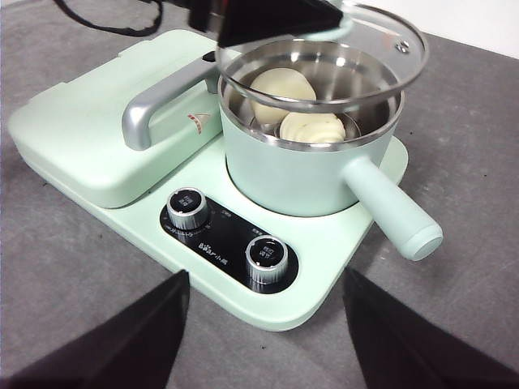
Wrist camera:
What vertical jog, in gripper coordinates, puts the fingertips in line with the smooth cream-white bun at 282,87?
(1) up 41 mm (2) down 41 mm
(1) up 41 mm
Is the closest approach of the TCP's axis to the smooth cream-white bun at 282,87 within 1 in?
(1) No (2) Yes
(1) No
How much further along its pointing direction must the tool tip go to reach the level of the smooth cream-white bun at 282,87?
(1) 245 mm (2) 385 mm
(1) 245 mm
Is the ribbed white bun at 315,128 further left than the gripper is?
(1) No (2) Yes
(1) No
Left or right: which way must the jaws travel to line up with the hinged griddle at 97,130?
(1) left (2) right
(1) left
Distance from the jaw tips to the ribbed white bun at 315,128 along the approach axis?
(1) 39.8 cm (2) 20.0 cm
(2) 20.0 cm
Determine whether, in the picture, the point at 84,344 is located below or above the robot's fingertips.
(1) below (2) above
(1) below
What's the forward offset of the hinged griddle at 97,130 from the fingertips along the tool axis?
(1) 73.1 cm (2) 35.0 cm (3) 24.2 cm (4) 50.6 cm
(3) 24.2 cm
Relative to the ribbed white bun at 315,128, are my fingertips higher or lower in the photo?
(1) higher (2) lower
(2) lower
